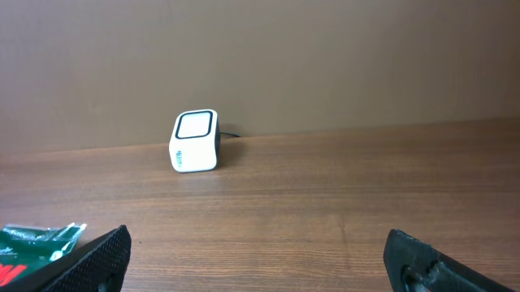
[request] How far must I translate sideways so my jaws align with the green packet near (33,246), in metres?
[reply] About 0.302 metres to the left.
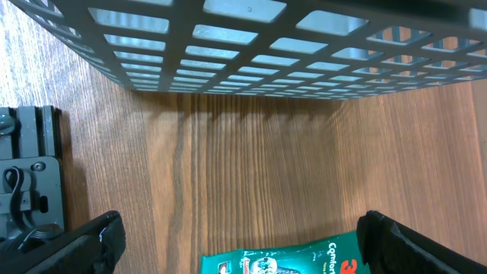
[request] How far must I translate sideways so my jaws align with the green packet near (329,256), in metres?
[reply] About 0.120 metres to the right.
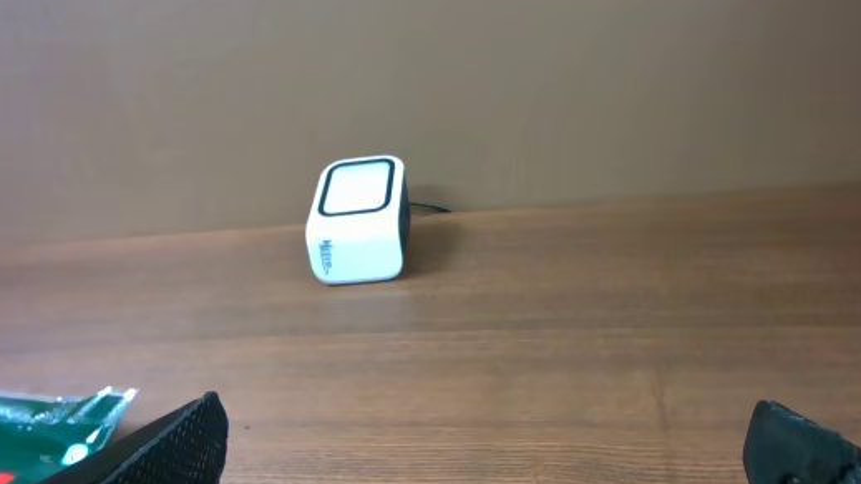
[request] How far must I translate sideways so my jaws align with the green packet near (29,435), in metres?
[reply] About 0.302 metres to the left.
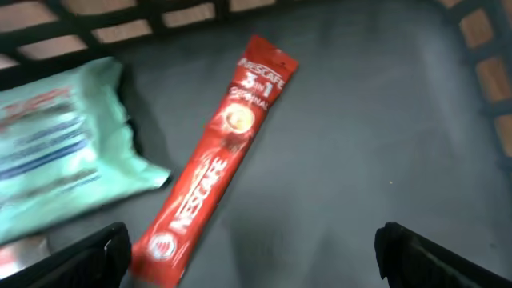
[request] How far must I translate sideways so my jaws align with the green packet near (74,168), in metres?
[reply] About 0.093 metres to the left.
